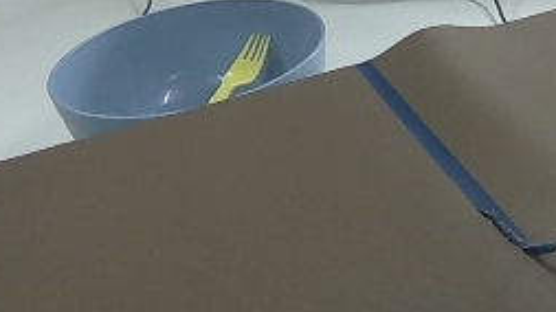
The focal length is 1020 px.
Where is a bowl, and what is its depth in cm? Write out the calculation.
Position in the image: (150, 69)
Edge pixels: (48, 93), (322, 21)
Size in the image = √((322 − 48)² + (93 − 21)²) = 283 px
Actual size ≈ 19.7 cm
Depth = focal length × actual size ÷ size in the image = 1020 × 19.7 ÷ 283 = 71.0 cm
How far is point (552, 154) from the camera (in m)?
0.521
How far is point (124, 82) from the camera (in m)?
0.764
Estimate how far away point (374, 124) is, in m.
0.576
